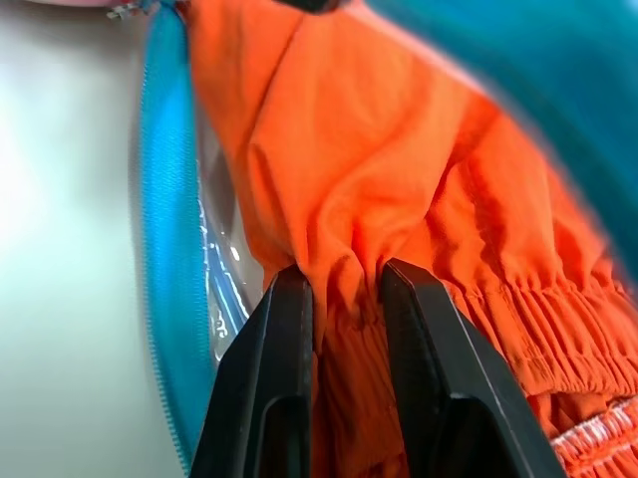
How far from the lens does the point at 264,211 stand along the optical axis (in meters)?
0.091

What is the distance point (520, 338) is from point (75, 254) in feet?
0.403

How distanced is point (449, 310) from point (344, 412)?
0.107 ft

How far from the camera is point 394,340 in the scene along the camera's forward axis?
0.080m

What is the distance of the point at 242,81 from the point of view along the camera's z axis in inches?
3.88

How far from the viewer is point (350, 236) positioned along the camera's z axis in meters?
0.094

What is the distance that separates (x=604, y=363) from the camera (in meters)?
0.092

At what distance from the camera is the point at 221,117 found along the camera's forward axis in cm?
10.2

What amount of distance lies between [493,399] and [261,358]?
36 mm

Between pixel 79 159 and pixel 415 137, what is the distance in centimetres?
10.6

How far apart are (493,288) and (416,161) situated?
0.123ft

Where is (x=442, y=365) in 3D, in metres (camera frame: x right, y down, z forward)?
(0.020, 0.020, 0.061)

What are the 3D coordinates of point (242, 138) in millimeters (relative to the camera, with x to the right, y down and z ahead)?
(-18, -25, 97)

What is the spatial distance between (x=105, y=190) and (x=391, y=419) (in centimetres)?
10.8

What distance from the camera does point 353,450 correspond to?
81mm

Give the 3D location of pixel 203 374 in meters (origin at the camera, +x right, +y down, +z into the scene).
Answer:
(-0.025, 0.031, 0.090)

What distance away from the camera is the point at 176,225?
9.6 cm

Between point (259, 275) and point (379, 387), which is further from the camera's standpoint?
point (259, 275)

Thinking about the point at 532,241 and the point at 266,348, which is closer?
the point at 266,348

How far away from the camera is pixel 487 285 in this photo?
0.325ft
